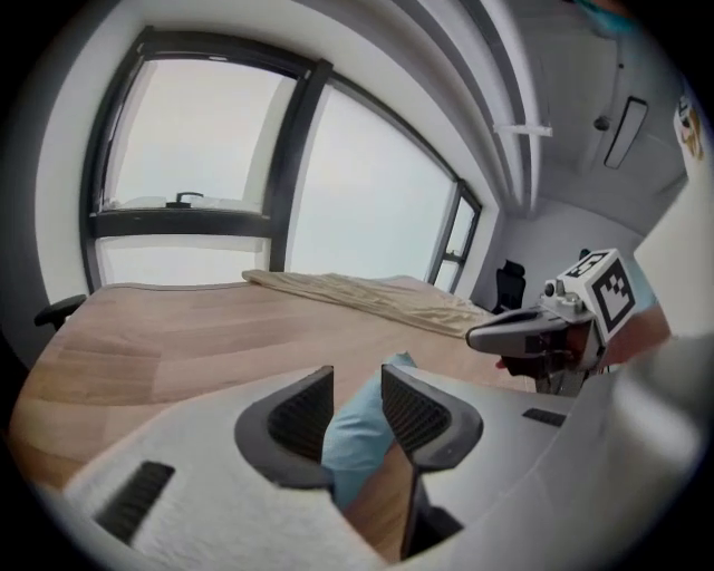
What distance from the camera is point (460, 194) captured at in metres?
1.582

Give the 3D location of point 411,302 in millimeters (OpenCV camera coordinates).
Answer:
(195, 69, 587)

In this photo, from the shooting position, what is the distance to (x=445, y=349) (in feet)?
1.222

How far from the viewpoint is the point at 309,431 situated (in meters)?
0.071

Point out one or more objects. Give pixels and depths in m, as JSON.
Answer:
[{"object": "blue umbrella", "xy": [363, 429], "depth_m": 0.124}]

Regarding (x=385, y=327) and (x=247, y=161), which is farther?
(x=247, y=161)

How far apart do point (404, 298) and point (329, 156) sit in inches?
32.86

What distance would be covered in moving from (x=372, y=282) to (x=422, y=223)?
3.661 feet

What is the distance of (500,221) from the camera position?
2.120 metres

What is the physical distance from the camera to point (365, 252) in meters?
1.216

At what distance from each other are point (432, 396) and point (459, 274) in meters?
2.899

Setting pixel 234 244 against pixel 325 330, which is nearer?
pixel 325 330

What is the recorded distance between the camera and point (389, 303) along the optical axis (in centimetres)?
52.4

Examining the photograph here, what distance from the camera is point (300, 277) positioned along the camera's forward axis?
1.853ft

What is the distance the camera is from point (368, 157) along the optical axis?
3.009ft

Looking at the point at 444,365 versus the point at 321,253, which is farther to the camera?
the point at 321,253

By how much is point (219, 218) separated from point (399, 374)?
33.27 inches

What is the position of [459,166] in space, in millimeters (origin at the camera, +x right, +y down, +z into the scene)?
(966, -1107, 1260)
